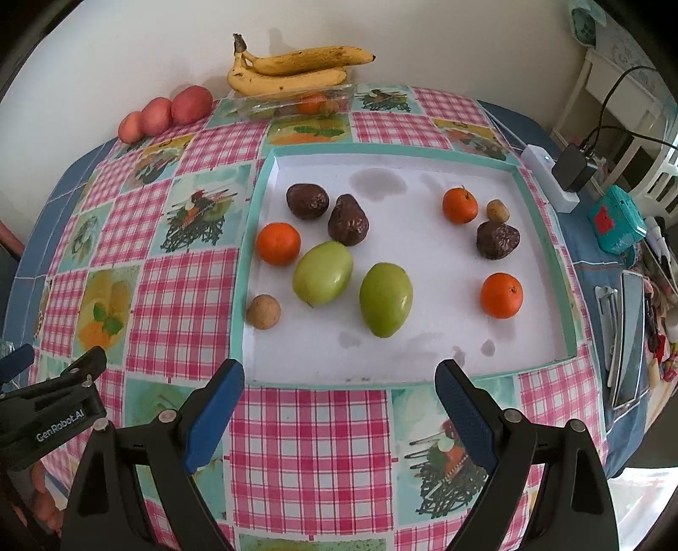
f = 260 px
I want to know how far the pink-and-white checked cloth at x=182, y=297 is from the camera. No need to be exact.
Answer:
approx. 21 centimetres
Is the gap between the camera and the white tray at x=424, y=352 smaller than 10 centimetres?
Answer:
no
Tell me: the spot at x=474, y=129 or the spot at x=548, y=371, which is nearer the camera?
Answer:
the spot at x=548, y=371
the spot at x=425, y=350 further than 8.9 centimetres from cam
Answer:
yes
depth from camera for the spot at x=356, y=515
No need to be exact.
Answer:
approx. 14 centimetres
